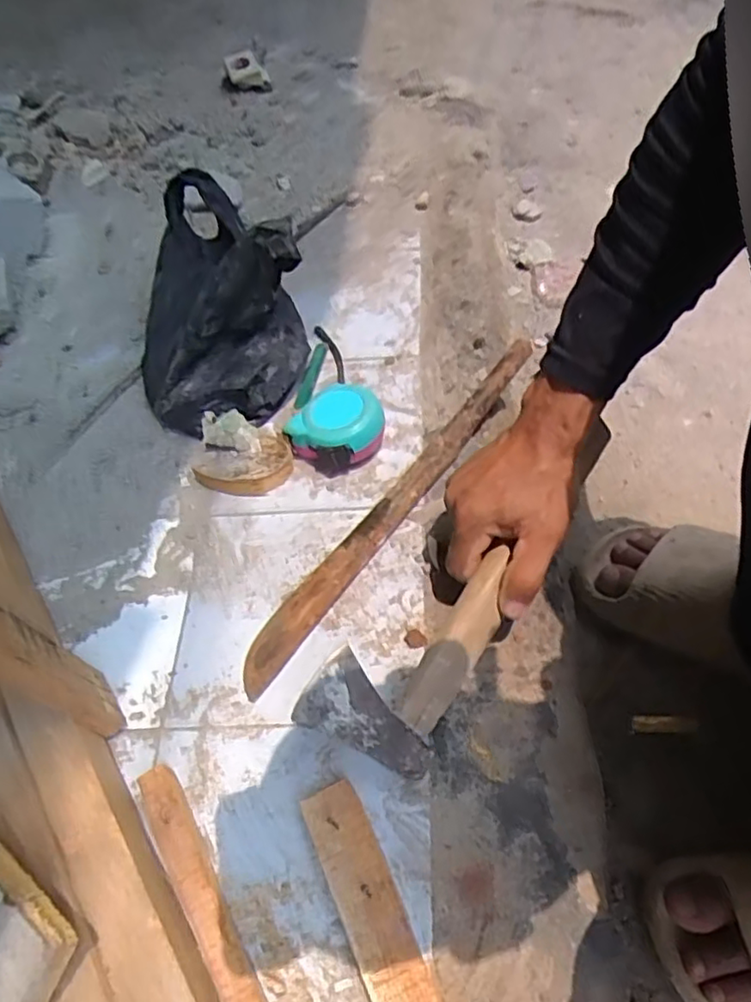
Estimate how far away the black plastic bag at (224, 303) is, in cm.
64.8
